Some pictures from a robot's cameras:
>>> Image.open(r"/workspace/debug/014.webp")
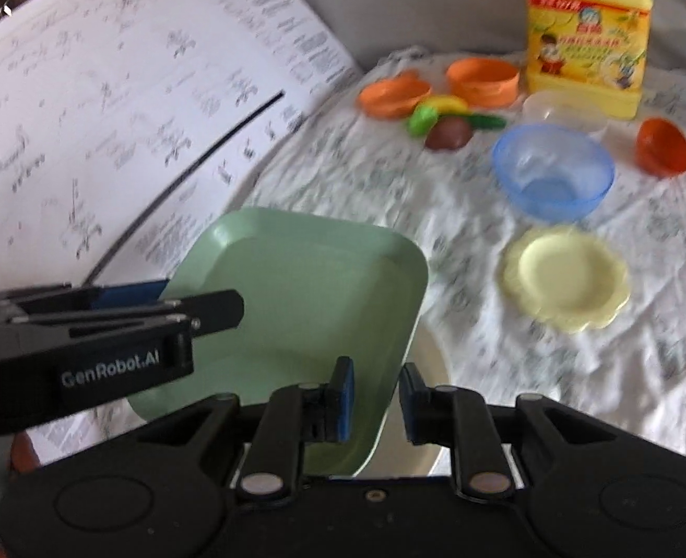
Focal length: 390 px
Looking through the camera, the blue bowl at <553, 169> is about 32.4 cm away.
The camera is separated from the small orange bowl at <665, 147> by 27.7 cm.
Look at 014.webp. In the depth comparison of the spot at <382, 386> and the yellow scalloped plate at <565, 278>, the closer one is the spot at <382, 386>.
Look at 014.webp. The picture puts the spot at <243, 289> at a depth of 19.9 cm.
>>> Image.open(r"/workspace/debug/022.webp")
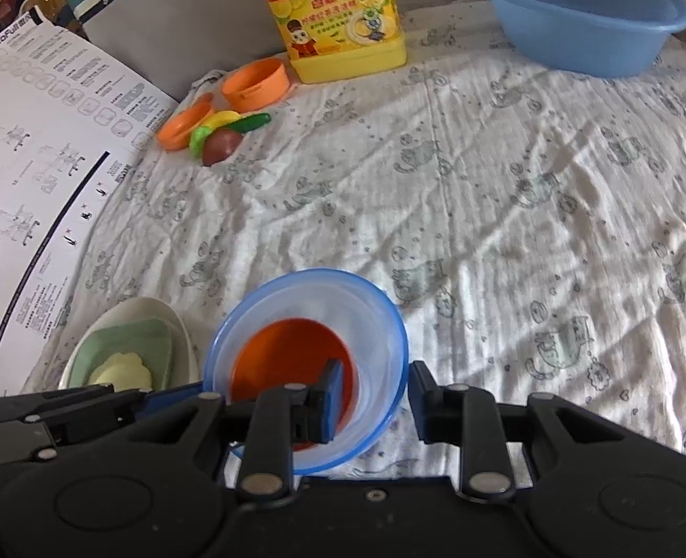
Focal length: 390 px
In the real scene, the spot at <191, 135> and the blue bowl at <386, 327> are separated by 40.0 cm, point to point.
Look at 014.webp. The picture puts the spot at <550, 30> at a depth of 32.3 cm.
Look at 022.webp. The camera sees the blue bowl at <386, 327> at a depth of 16.0 cm.
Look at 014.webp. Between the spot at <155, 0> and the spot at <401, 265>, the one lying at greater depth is the spot at <155, 0>.
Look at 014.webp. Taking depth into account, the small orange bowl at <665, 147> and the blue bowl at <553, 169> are 13.5 cm apart.
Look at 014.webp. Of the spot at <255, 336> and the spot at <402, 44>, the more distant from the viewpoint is the spot at <402, 44>.
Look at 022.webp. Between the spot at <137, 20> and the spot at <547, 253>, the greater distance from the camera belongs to the spot at <137, 20>.
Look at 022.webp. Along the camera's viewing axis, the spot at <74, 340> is 36.1 cm out.
